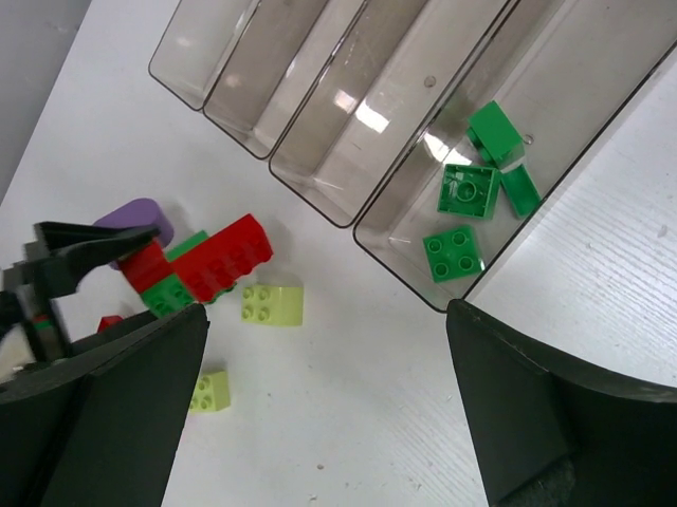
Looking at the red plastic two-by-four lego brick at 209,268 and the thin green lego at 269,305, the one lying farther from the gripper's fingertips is the thin green lego.
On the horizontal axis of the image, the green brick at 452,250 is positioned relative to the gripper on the right.
